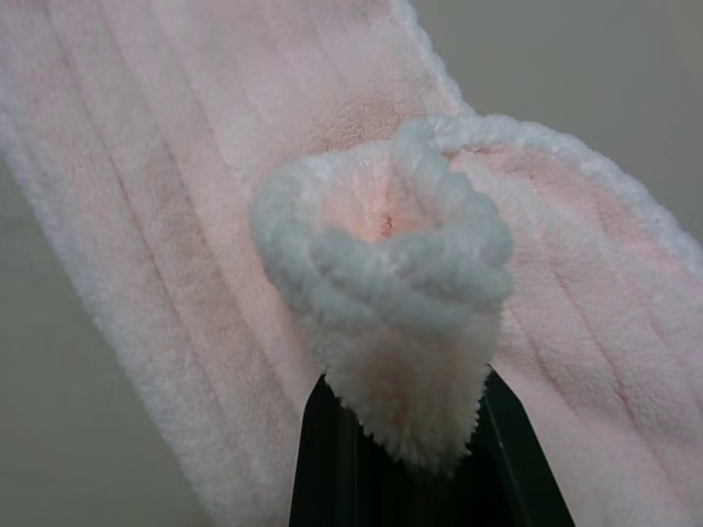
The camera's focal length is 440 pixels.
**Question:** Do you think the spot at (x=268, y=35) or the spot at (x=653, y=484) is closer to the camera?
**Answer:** The spot at (x=653, y=484).

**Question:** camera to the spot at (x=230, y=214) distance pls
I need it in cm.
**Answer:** 9.9 cm.

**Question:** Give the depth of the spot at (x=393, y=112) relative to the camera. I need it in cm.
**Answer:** 11.6 cm.

